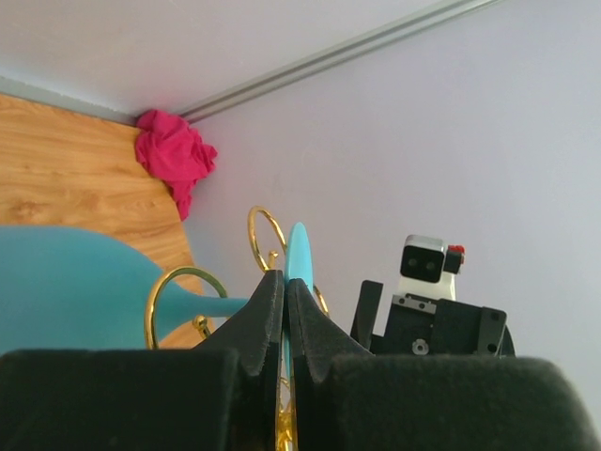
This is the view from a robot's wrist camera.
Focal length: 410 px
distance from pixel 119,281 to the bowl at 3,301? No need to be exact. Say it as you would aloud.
five centimetres
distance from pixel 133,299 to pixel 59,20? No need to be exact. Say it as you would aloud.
forty-three centimetres
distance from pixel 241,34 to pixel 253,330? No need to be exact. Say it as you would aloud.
sixty-three centimetres
